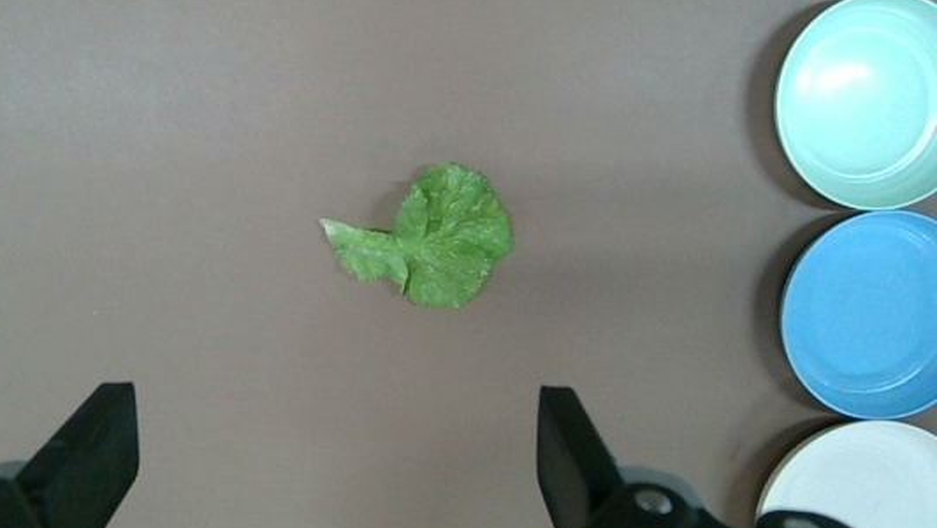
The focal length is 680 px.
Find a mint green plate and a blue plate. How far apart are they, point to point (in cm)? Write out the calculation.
Mint green plate: at (857, 85), depth ≈ 62.7 cm
Blue plate: at (860, 291), depth ≈ 64.4 cm
Difference across the image ≈ 19.5 cm
Depth difference = 64.4 - 62.7 = 1.7 cm
Distance = sqrt(difference across the image^2 + depth difference^2) = sqrt(19.5^2 + 1.7^2) = 19.6 cm
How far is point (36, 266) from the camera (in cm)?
61.1
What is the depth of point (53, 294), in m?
0.613
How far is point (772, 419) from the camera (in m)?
0.656
